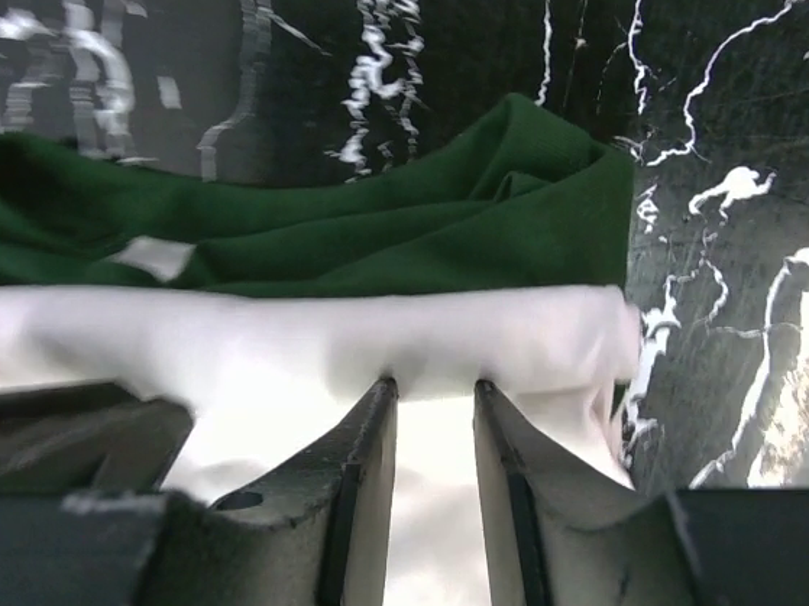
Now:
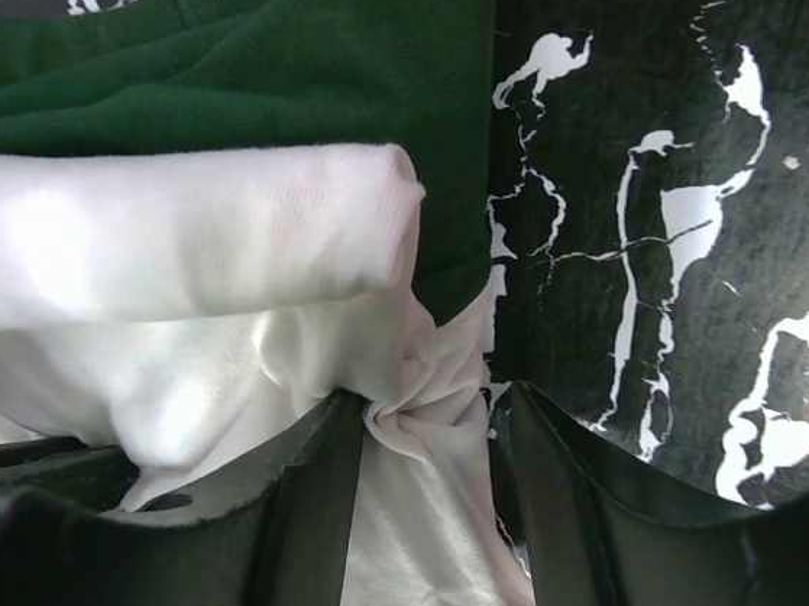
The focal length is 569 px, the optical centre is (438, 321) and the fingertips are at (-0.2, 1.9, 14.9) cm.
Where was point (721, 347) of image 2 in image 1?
out of view
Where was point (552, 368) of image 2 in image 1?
[690, 413]
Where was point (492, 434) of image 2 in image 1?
[628, 461]
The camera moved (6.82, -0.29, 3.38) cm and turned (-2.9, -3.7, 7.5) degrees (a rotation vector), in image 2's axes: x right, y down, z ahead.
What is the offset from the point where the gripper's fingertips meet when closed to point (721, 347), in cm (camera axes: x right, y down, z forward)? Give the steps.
In image 1: out of view, so can't triangulate
Depth ≈ 13.7 cm
Right of the camera = (x - centre x) × depth / focal length = (721 - 438) × 13.7 / 569 = 6.8 cm
Down from the camera = (y - centre y) × depth / focal length = (347 - 321) × 13.7 / 569 = 0.6 cm
From the fingertips = (right, down, depth) - fingertips = (6.8, 0.6, 13.7) - (-0.2, 1.9, 14.9) = (7.0, -1.3, -1.2) cm
Between the fingers? no
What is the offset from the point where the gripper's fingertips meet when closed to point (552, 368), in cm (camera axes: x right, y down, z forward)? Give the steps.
In image 1: (690, 413)
Lens distortion: small
Without the rotation = (690, 413) rotated by (2.9, 3.7, -7.5) degrees = (742, 349)
Parallax in x = 742 - 552 = 190 px
Pixels from centre = 742 - 438 = 304 px
Depth = (focal length × move right - pixels from centre × move ahead) / parallax = (569 × 6.82 - 304 × 3.38) / 190 = (3880.58 - 1027.52) / 190 = 2853.06 / 190 = 15.0 cm
Right of the camera = (x - centre x) × depth / focal length = (552 - 438) × 15.0 / 569 = 3.0 cm
Down from the camera = (y - centre y) × depth / focal length = (368 - 321) × 15.0 / 569 = 1.2 cm
From the fingertips = (right, down, depth) - fingertips = (3.0, 1.2, 15.0) - (-0.2, 1.9, 14.9) = (3.2, -0.7, 0.1) cm
Between the fingers? maybe
